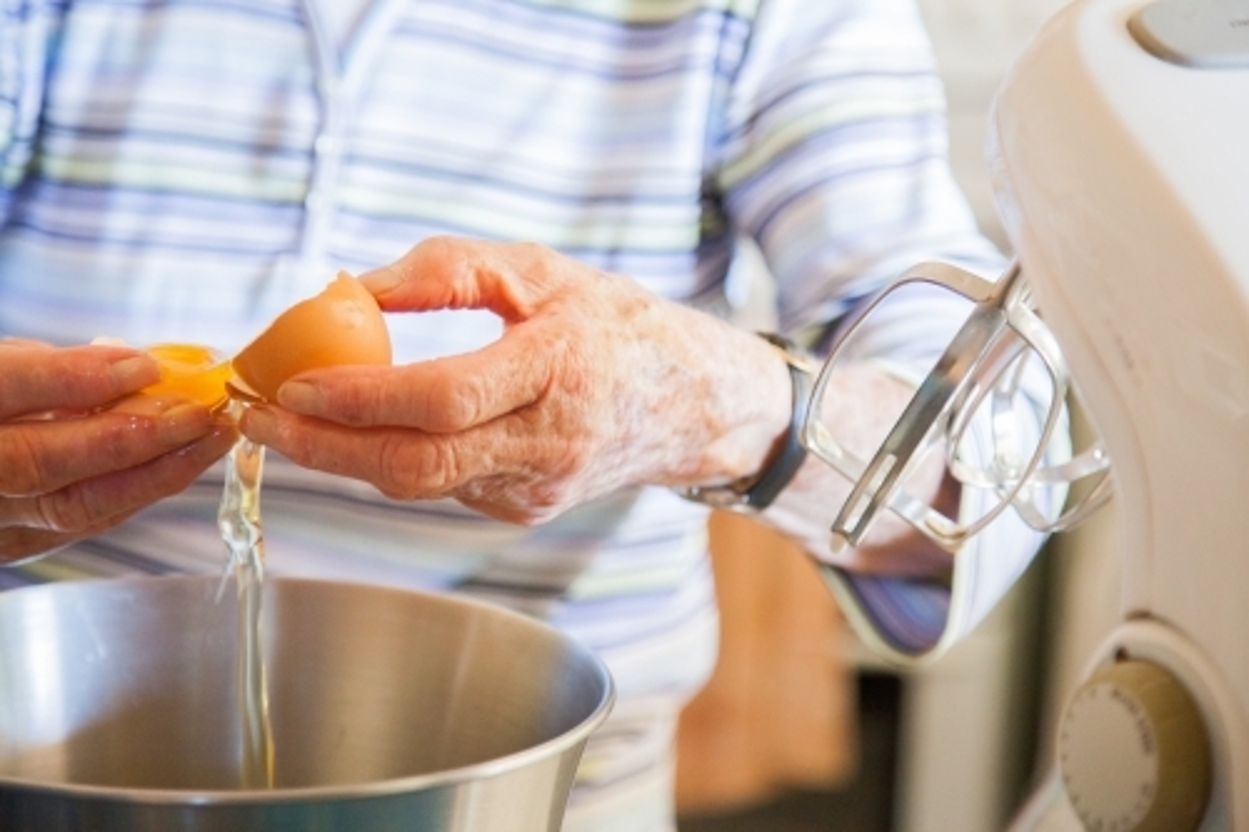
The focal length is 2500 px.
distance between pixel (375, 21) and the mixer control knob at (1135, 750) (centimetres) = 46.8
viewer distance to the mixer control knob at (1135, 750) (centimetres) = 56.5
range to the eggshell at (315, 338) (centimetres) = 71.8
depth at pixel (1227, 326) (centimetres) = 54.2
closer to camera (pixel (375, 21) vs pixel (348, 628)) = pixel (348, 628)
est. distance the eggshell at (315, 338) to pixel (325, 208) (centimetres) = 20.8
